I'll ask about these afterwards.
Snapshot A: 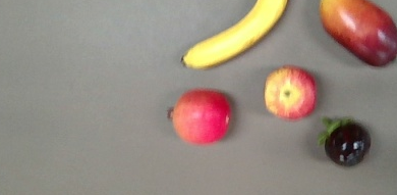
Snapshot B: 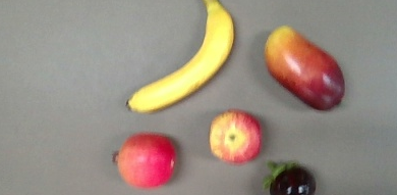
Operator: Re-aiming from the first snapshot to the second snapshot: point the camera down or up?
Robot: up
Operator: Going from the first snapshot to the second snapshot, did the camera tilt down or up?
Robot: up
